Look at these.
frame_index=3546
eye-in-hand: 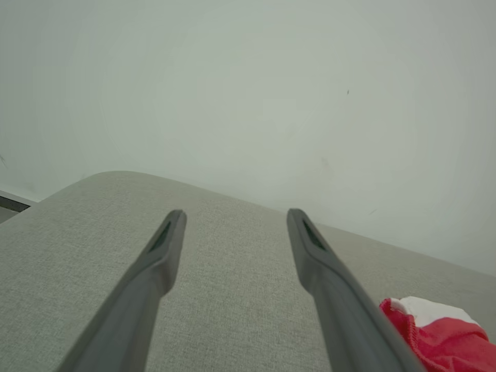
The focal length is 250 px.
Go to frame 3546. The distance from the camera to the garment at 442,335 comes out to 23 cm.
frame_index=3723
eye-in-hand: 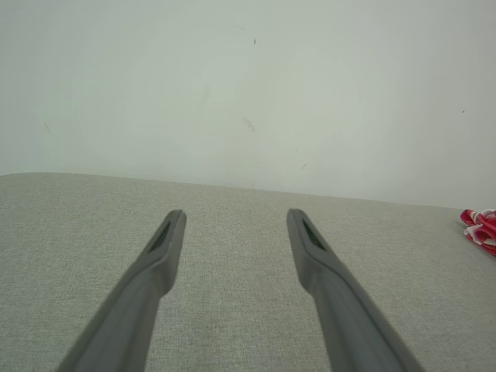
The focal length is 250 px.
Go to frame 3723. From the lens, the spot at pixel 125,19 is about 42 cm away.
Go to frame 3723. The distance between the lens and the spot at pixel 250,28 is 47 cm.
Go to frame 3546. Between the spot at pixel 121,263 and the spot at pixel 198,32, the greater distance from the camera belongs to the spot at pixel 198,32.
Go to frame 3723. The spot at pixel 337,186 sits 67 cm from the camera.
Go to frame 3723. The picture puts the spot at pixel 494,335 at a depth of 24 cm.
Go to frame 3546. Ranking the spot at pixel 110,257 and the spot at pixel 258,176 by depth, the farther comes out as the spot at pixel 258,176.
